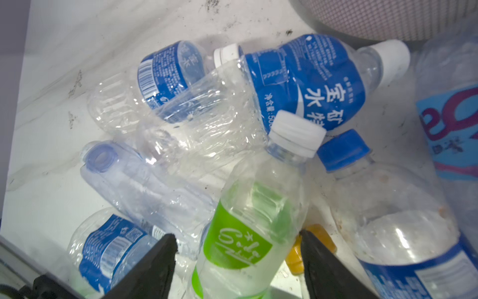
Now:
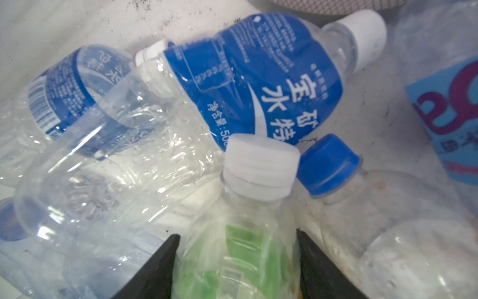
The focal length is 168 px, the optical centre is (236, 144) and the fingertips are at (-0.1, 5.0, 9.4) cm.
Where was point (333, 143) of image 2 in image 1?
[351, 134]
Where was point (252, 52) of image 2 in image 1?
[303, 63]
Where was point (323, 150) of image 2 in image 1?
[342, 137]
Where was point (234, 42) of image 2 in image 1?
[292, 55]
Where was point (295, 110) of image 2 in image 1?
[327, 108]
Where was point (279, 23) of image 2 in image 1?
[325, 44]
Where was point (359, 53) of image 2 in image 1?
[384, 73]
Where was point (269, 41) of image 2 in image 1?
[315, 56]
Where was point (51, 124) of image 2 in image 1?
[152, 94]
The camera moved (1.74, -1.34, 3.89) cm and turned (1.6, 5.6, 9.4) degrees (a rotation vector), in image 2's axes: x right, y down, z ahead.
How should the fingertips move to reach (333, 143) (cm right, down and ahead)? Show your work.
Match in image 1: (351, 134)
Lens distortion: small
With the camera's turn undone = (351, 134) rotated by (-1.6, -5.6, -9.4) degrees = (326, 123)
Disparity in y = 123 - 143 = -20 px
Pixels from centre = 123 - 144 = -21 px
Depth = (focal length * move down - pixels from centre * move ahead) / disparity = (168 * (-1.34) - (-21) * 3.89) / (-20) = (-225.12 - (-81.69)) / (-20) = -143.43 / (-20) = 7.2 cm
Right of the camera = (x - centre x) * depth / focal length = (333 - 236) * 7.2 / 168 = 4.2 cm
Down from the camera = (y - centre y) * depth / focal length = (143 - 144) * 7.2 / 168 = 0.0 cm
Offset = (right, down, depth) - fingertips = (4.2, 0.0, 7.2) - (-0.1, 5.0, 9.4) = (4.3, -5.0, -2.2) cm
Between the fingers? no
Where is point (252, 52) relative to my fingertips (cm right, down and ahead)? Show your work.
Match in image 1: (303, 63)
Lens distortion: small, but non-square pixels can throw off triangulation
Estimated depth ≈ 7.6 cm
Right of the camera ≈ 0.7 cm
Down from the camera ≈ -3.9 cm
Offset = (right, down, depth) - fingertips = (0.7, -3.9, 7.6) - (-0.1, 5.0, 9.4) = (0.8, -8.9, -1.8) cm
Between the fingers? no
